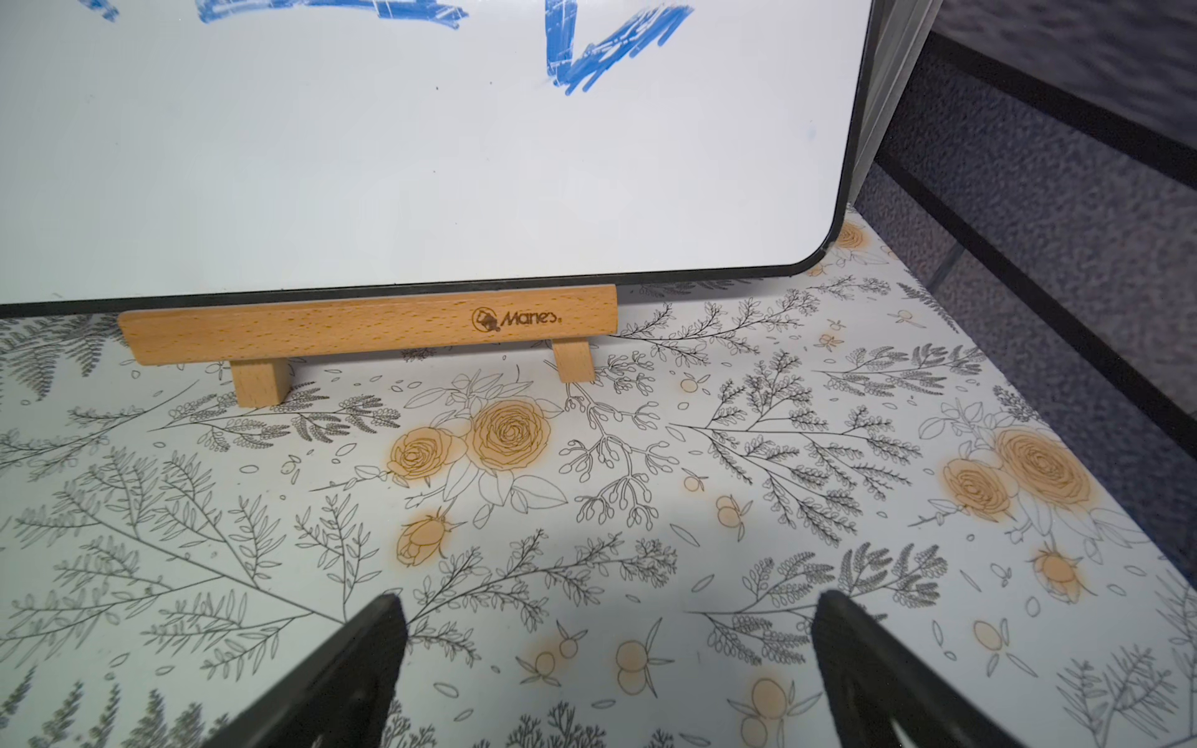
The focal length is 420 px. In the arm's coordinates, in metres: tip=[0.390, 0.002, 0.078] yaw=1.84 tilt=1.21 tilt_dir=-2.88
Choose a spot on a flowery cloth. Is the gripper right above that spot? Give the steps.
Flowery cloth: pixel (608, 536)
Spot straight below the gripper: (601, 675)
Offset right in the picture ≈ 0.002 m
Offset up in the picture ≈ 0.045 m
Picture right, in the arm's axes = (cos(yaw), sin(yaw)) = (cos(1.84), sin(1.84)) = (-0.266, 0.964)
Picture up, in the arm's axes = (-sin(yaw), cos(yaw)) = (-0.964, -0.266)
Move = offset right × picture right + offset up × picture up = 0.002 × (-0.266, 0.964) + 0.045 × (-0.964, -0.266) = (-0.044, -0.010) m
Target = tip + move = (0.390, 0.002) + (-0.044, -0.010) = (0.346, -0.008) m
Length of the move = √((-0.044)² + (-0.010)²) = 0.045 m
Lined up (within 0.02 m)? 0.045 ≥ 0.02, so no
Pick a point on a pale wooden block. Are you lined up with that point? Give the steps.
Pale wooden block: pixel (259, 375)
Spot straight below the gripper: (601, 675)
Offset right in the picture ≈ -0.163 m
Offset up in the picture ≈ 0.105 m
Picture right, in the arm's axes = (cos(yaw), sin(yaw)) = (cos(1.84), sin(1.84)) = (-0.266, 0.964)
Picture up, in the arm's axes = (-sin(yaw), cos(yaw)) = (-0.964, -0.266)
Move = offset right × picture right + offset up × picture up = -0.163 × (-0.266, 0.964) + 0.105 × (-0.964, -0.266) = (-0.058, -0.185) m
Target = tip + move = (0.390, 0.002) + (-0.058, -0.185) = (0.332, -0.183) m
Length of the move = √((-0.058)² + (-0.185)²) = 0.194 m
Lined up (within 0.02 m)? 0.194 ≥ 0.02, so no
